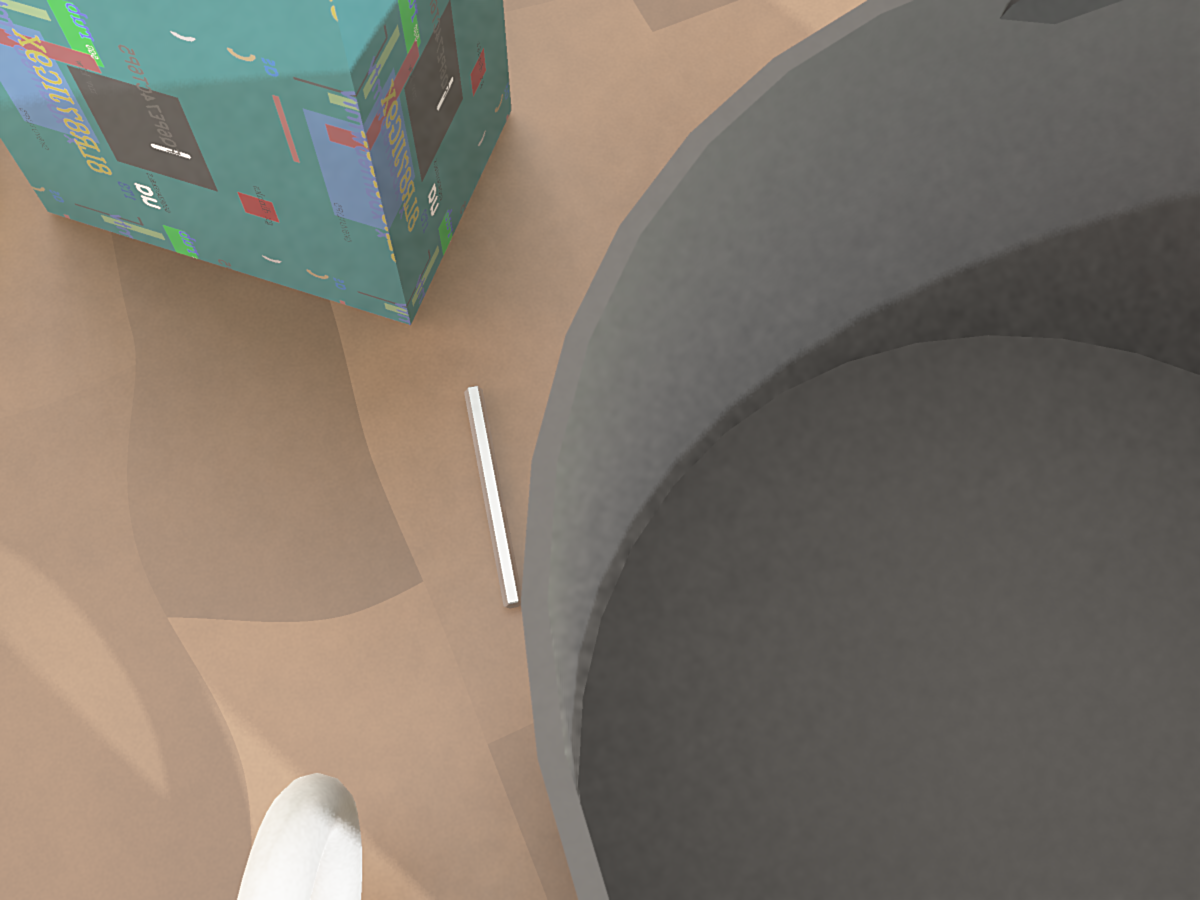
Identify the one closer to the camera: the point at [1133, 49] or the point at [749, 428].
It looks like the point at [1133, 49] is nearer.
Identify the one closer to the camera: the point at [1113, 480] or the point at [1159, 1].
It looks like the point at [1159, 1] is nearer.
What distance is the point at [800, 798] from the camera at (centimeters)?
Around 24.6 centimetres.
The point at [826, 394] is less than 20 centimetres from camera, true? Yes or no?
no
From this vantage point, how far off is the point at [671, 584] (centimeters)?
The point at [671, 584] sits about 26.3 centimetres away.
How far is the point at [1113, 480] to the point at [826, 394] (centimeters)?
Close to 6.2 centimetres.
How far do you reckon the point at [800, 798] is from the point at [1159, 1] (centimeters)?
That's roughly 15.0 centimetres.
